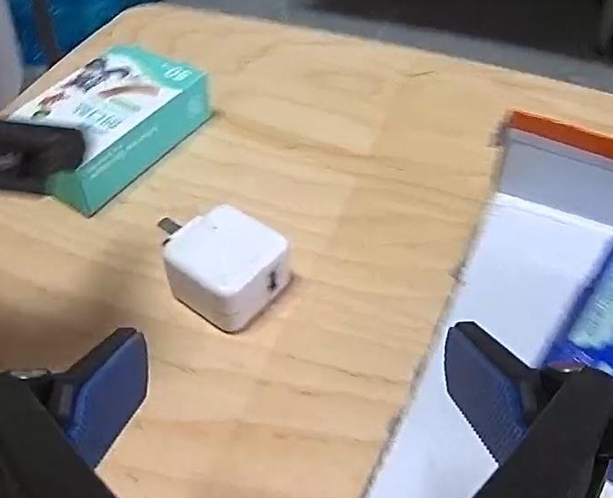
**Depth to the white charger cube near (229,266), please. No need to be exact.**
Around 0.27 m.

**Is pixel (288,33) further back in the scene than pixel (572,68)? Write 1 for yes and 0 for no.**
0

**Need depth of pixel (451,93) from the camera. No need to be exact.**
Around 0.39 m.

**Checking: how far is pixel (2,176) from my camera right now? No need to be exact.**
Around 0.20 m.

